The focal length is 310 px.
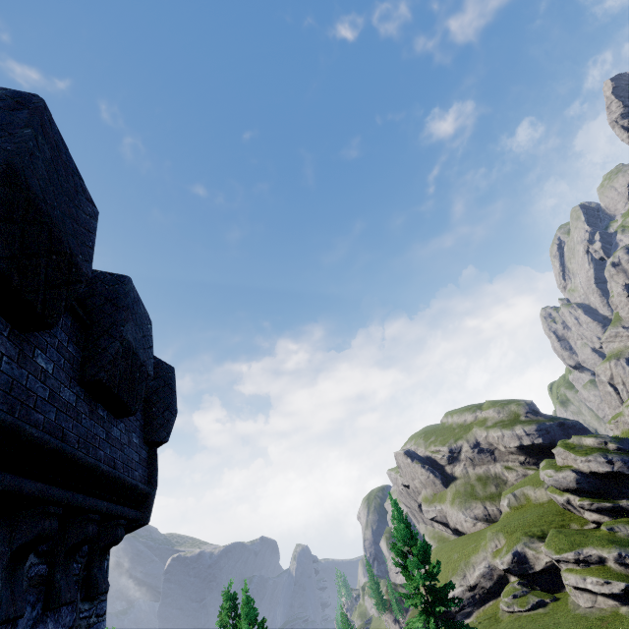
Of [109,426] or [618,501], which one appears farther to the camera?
[618,501]

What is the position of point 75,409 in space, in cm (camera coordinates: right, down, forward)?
(-285, 113, 374)

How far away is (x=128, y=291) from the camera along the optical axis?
4828mm

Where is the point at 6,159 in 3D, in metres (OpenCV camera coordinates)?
(-2.31, -1.16, 2.35)

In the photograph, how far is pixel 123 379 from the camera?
14.7 feet

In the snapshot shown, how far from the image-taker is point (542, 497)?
5234cm

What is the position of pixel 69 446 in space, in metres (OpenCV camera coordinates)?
(-2.66, 1.43, 3.41)

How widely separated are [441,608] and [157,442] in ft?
95.2

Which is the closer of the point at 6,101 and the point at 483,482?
the point at 6,101

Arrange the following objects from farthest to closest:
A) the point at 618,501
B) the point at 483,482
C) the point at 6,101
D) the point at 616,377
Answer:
1. the point at 616,377
2. the point at 483,482
3. the point at 618,501
4. the point at 6,101

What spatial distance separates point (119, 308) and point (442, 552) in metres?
72.5

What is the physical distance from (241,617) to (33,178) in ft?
135

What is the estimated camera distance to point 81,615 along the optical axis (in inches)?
160

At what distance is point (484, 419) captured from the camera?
76625 millimetres

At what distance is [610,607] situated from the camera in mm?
33406

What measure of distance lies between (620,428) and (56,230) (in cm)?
7552

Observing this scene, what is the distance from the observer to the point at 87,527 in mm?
3861

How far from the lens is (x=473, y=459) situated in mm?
71188

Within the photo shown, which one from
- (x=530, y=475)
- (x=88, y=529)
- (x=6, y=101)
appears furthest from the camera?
(x=530, y=475)

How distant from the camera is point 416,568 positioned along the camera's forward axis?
26344 millimetres

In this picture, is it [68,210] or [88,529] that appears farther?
[88,529]

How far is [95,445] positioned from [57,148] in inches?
139

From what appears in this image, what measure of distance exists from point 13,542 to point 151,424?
3.46 m
